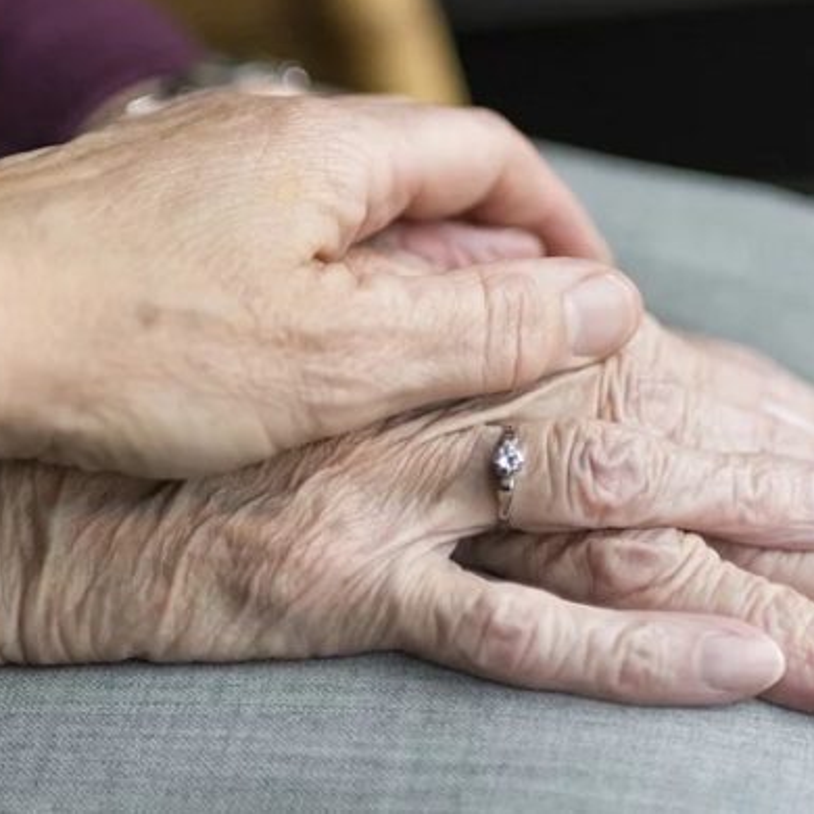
[INFO] the diamond ring range from camera: 50 centimeters
